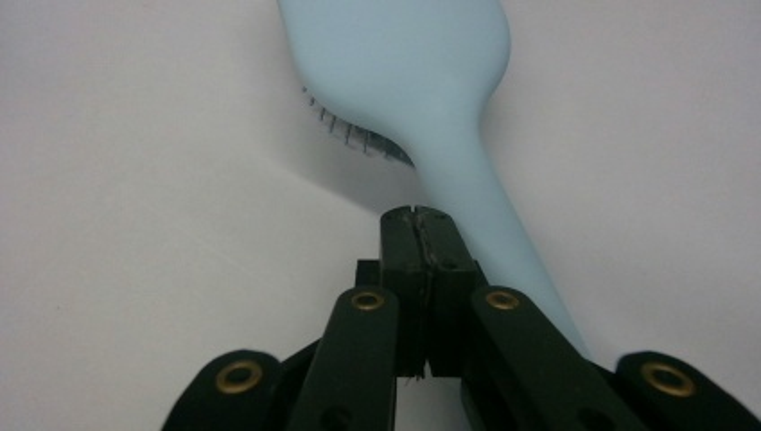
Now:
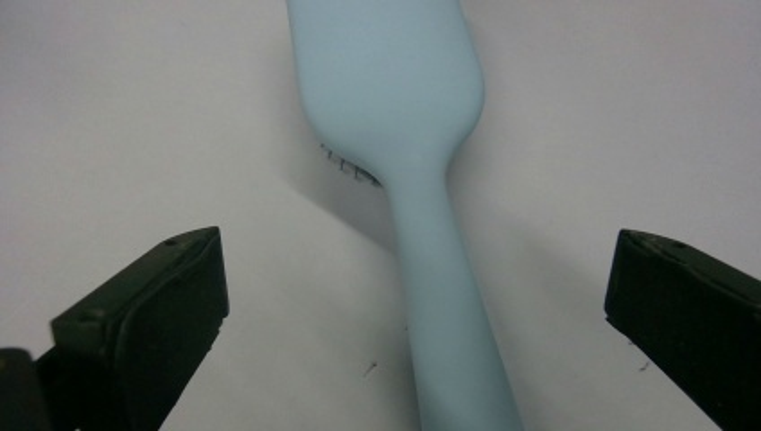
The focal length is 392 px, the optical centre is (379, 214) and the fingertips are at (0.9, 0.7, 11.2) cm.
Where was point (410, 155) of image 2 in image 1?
[433, 108]
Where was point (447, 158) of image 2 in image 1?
[478, 109]
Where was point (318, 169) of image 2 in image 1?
[318, 148]
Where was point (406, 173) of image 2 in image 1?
[432, 129]
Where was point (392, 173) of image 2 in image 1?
[414, 132]
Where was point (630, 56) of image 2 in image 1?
out of view
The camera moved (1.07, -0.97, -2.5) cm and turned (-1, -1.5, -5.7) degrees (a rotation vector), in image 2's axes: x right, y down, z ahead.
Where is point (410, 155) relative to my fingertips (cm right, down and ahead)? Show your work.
Match in image 1: (433, 108)
Lens distortion: small
Without the rotation = (433, 108) rotated by (1, 1.5, 5.7) degrees = (454, 107)
Shift in y = 107 − 155 = -48 px
Pixels from centre = 107 − 214 = -107 px
Depth = (focal length × move down − pixels from centre × move ahead) / shift = (392 × (-0.97) − (-107) × (-2.5)) / (-48) = (-380.24 − 267.5) / (-48) = -647.74 / (-48) = 13.5 cm
Right of the camera = (x − centre x) × depth / focal length = (410 − 379) × 13.5 / 392 = 1.1 cm
Down from the camera = (y − centre y) × depth / focal length = (155 − 214) × 13.5 / 392 = -2.0 cm
From the fingertips = (right, down, depth) − fingertips = (1.1, -2.0, 13.5) − (0.9, 0.7, 11.2) = (0.2, -2.7, 2.3) cm
If I closed now, would that point be between the fingertips? no
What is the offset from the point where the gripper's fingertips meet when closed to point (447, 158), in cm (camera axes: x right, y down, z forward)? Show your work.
Match in image 1: (478, 109)
Lens distortion: small
Without the rotation = (478, 109) rotated by (1, 1.5, 5.7) degrees = (500, 112)
Shift in x = 500 − 447 = 53 px
Pixels from centre = 500 − 379 = 121 px
Depth = (focal length × move right − pixels from centre × move ahead) / shift = (392 × 1.07 − 121 × (-2.5)) / 53 = (419.44 − (-302.5)) / 53 = 721.94 / 53 = 13.6 cm
Right of the camera = (x − centre x) × depth / focal length = (447 − 379) × 13.6 / 392 = 2.4 cm
Down from the camera = (y − centre y) × depth / focal length = (158 − 214) × 13.6 / 392 = -1.9 cm
From the fingertips = (right, down, depth) − fingertips = (2.4, -1.9, 13.6) − (0.9, 0.7, 11.2) = (1.5, -2.6, 2.4) cm
If I closed now, would that point be between the fingertips? no
